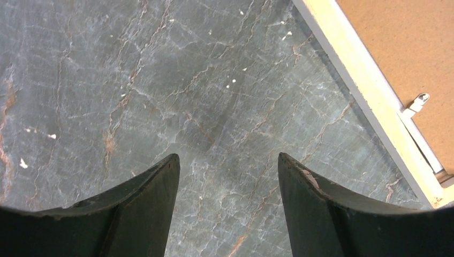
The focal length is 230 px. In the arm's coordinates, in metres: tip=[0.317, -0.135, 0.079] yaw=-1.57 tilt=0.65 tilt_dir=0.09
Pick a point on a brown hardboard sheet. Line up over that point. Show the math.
Brown hardboard sheet: at (404, 28)
Spot straight below the gripper: (233, 131)
Offset right in the picture ≈ 0.134 m
Offset up in the picture ≈ 0.088 m
Picture right, in the arm's axes = (cos(yaw), sin(yaw)) = (cos(-1.57), sin(-1.57)) = (0.001, -1.000)
Picture up, in the arm's axes = (-sin(yaw), cos(yaw)) = (1.000, 0.001)
Move = offset right · picture right + offset up · picture up = 0.134 · (0.001, -1.000) + 0.088 · (1.000, 0.001) = (0.088, -0.134) m
Target = tip + move = (0.317, -0.135) + (0.088, -0.134) = (0.405, -0.269) m
Length of the move = √(0.088² + (-0.134)²) = 0.160 m
Already lined up (within 0.02 m)? 0.160 ≥ 0.02, so no
